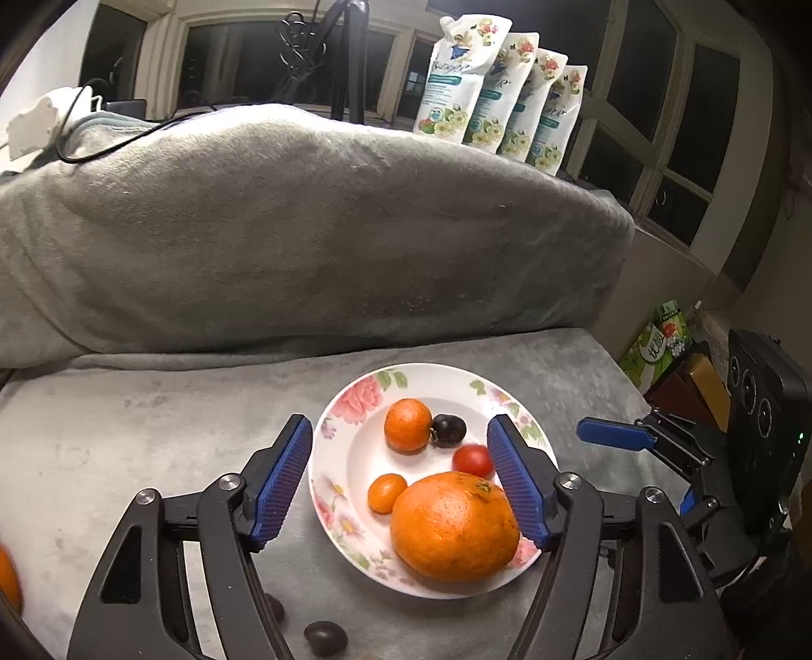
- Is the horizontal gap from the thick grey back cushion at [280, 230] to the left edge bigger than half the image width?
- No.
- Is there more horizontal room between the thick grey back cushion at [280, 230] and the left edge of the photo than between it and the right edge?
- No.
